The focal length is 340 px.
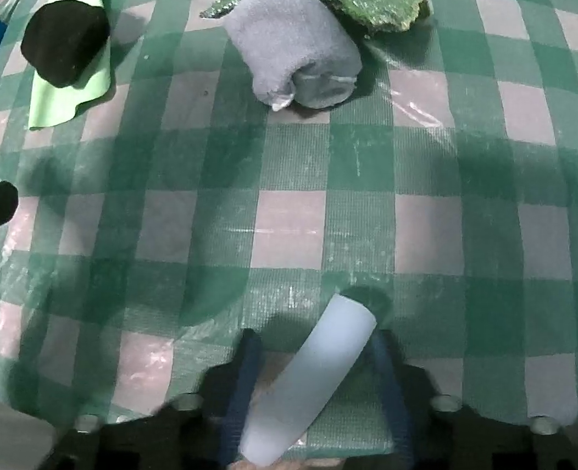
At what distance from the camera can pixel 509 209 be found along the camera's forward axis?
0.432 ft

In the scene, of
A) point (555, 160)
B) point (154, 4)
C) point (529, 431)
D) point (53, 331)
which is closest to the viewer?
point (529, 431)

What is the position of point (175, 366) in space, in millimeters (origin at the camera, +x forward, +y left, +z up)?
(134, 50, -56)

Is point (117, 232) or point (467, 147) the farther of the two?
point (117, 232)

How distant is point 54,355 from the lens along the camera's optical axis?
14.7 centimetres

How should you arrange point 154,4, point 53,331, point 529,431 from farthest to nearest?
point 154,4, point 53,331, point 529,431

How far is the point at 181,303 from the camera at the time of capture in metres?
0.145

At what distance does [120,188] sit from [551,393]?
0.772 feet

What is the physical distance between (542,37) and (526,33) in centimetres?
1.1

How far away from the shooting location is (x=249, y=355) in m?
0.105

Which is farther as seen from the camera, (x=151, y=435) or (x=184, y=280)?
(x=184, y=280)

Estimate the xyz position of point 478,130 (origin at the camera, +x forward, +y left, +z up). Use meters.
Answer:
(0.141, -0.090, 0.052)

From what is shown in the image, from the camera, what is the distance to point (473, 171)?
0.138 metres

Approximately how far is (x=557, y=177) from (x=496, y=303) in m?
0.075

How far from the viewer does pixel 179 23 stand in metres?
0.178

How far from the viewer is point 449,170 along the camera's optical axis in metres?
0.140

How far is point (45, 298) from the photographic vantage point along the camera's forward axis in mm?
160

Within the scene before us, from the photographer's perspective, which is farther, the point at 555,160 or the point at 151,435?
the point at 555,160

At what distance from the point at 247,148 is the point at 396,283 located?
3.63 inches

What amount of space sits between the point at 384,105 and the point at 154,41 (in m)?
0.148

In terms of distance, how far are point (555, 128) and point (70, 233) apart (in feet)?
0.897

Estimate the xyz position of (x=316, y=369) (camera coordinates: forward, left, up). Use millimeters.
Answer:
(111, -9, -47)

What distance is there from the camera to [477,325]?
12.1cm
